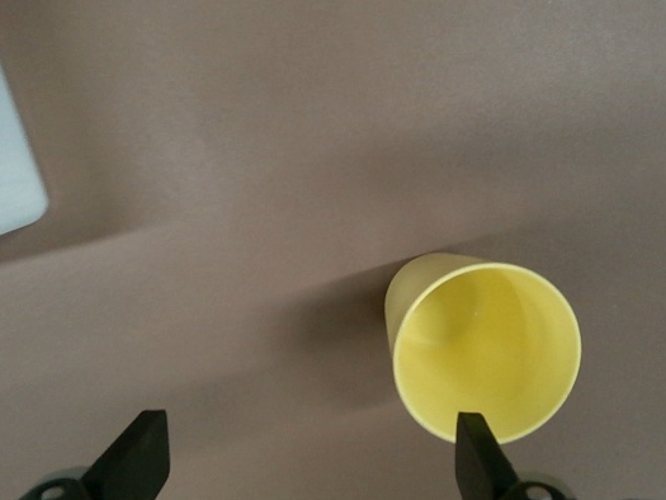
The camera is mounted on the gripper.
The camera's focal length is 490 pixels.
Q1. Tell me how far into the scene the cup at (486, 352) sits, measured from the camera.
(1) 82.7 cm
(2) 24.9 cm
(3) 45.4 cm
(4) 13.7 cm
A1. 2

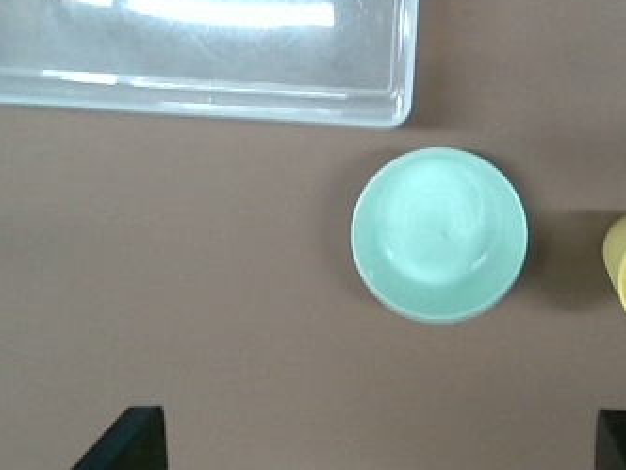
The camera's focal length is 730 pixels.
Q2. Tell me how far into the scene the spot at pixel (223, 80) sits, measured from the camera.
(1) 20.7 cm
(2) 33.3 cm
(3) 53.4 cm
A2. 3

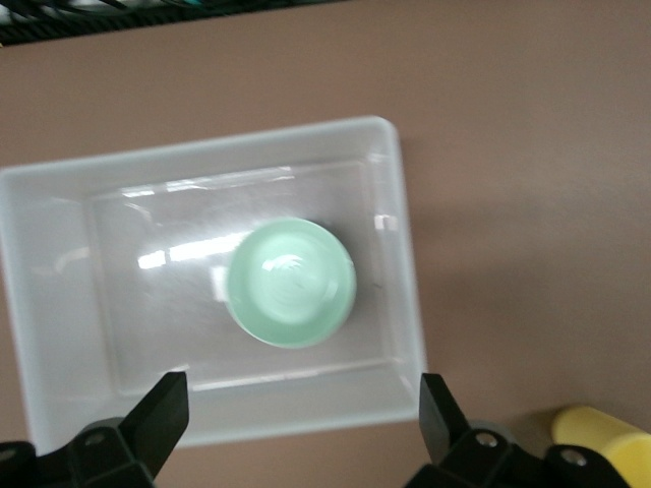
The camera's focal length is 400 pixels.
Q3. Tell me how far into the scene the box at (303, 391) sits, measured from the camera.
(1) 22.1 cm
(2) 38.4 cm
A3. 2

